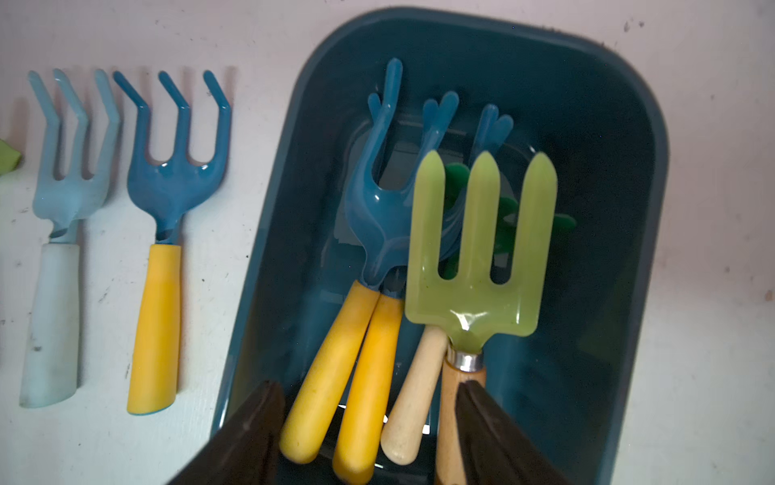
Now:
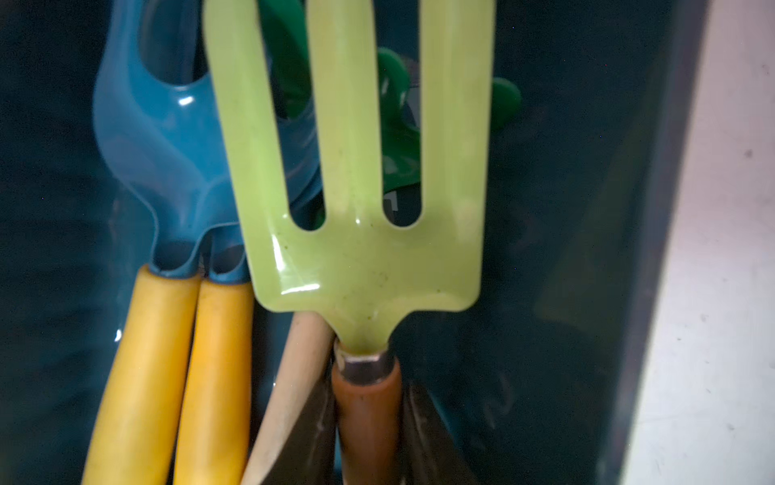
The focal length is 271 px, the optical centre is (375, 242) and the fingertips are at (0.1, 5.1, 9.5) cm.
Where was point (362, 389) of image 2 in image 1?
[464, 373]
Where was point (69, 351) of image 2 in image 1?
[290, 324]
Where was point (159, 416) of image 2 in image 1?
[347, 368]
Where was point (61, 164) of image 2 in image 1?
[313, 219]
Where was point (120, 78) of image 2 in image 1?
[358, 183]
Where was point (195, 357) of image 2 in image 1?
[370, 337]
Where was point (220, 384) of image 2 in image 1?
[381, 357]
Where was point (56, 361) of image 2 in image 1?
[285, 329]
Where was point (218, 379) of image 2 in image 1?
[380, 354]
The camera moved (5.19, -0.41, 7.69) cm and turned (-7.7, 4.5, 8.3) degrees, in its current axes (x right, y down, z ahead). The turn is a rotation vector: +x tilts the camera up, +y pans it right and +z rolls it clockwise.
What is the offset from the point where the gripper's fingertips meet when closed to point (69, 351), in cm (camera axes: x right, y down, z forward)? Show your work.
Match in image 1: (290, 324)
Lens distortion: small
Without the rotation = (290, 324) rotated by (7.7, -4.5, -8.3) degrees = (280, 300)
Parallax in x = 280 − 69 = 211 px
Pixels from centre = 280 − 375 = -95 px
Depth = (focal length × move right − pixels from centre × move ahead) / parallax = (271 × 5.19 − (-95) × 7.69) / 211 = (1406.49 − (-730.55)) / 211 = 2137.04 / 211 = 10.1 cm
Right of the camera ≈ -11.4 cm
Down from the camera ≈ 3.8 cm
From the fingertips = (right, down, depth) − fingertips = (-11.4, 3.8, 10.1) − (0.1, 5.1, 9.5) = (-11.5, -1.3, 0.6) cm
Would closing now pinch that exact spot? no
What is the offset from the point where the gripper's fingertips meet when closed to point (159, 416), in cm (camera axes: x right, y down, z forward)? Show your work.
Match in image 1: (347, 368)
Lens distortion: small
Without the rotation = (347, 368) rotated by (7.7, -4.5, -8.3) degrees = (343, 331)
Parallax in x = 343 − 159 = 184 px
Pixels from centre = 343 − 375 = -32 px
Depth = (focal length × move right − pixels from centre × move ahead) / parallax = (271 × 5.19 − (-32) × 7.69) / 184 = (1406.49 − (-246.08)) / 184 = 1652.57 / 184 = 9.0 cm
Right of the camera ≈ -7.2 cm
Down from the camera ≈ 5.4 cm
From the fingertips = (right, down, depth) − fingertips = (-7.2, 5.4, 9.0) − (0.1, 5.1, 9.5) = (-7.3, 0.3, -0.5) cm
Would closing now pinch that exact spot? no
